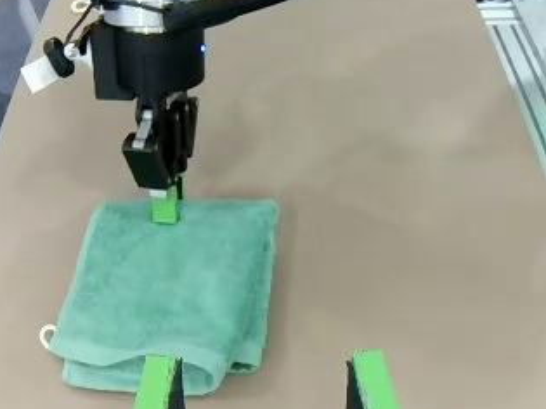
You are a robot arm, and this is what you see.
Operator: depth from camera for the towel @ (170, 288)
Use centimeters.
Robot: about 52.3 centimeters
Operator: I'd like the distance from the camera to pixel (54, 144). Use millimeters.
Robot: about 677 millimeters
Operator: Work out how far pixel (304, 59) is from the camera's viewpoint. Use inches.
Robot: about 28.0 inches
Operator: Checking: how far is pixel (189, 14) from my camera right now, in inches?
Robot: about 17.6 inches
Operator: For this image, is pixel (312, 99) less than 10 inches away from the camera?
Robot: no
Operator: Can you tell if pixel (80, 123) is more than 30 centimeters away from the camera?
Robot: yes
